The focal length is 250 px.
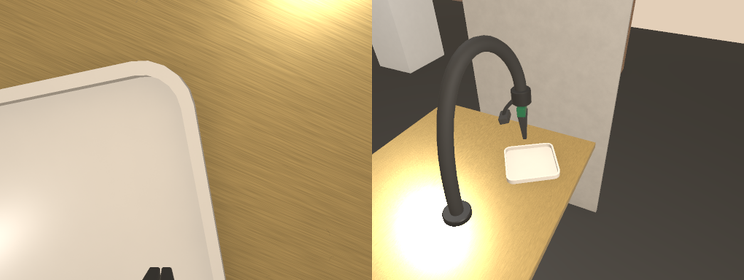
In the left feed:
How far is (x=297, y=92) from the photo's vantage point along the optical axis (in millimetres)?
138

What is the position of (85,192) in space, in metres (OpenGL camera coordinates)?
(-0.064, -0.033, -0.155)

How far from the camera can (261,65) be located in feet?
0.448

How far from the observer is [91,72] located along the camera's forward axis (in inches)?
4.93

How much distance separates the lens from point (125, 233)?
159mm

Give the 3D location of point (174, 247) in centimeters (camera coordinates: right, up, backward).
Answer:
(-0.8, -7.0, -15.9)

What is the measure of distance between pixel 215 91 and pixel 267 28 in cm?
4.2

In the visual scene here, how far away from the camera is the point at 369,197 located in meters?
0.147

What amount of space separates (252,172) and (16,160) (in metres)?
0.146

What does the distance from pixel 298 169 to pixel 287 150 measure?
0.53 inches

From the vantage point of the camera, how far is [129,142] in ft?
0.481

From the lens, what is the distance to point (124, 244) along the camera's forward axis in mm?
161

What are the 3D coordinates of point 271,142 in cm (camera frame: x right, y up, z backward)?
(5.0, -0.1, -14.4)

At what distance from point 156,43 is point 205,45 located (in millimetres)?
27

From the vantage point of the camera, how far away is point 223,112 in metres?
0.143

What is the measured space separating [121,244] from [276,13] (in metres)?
0.164

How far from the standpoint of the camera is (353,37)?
131 millimetres
